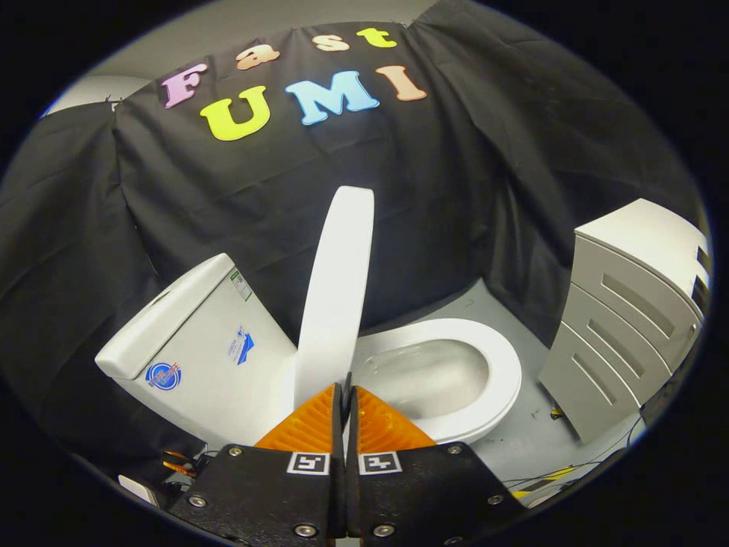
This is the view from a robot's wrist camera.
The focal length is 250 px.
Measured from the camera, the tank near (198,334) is 311 millimetres away.
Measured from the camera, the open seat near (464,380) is 471 millimetres away.
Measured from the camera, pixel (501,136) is 805 millimetres away.
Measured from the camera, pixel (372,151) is 1036 millimetres away.
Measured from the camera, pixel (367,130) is 995 millimetres away.
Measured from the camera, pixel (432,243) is 1248 millimetres away.
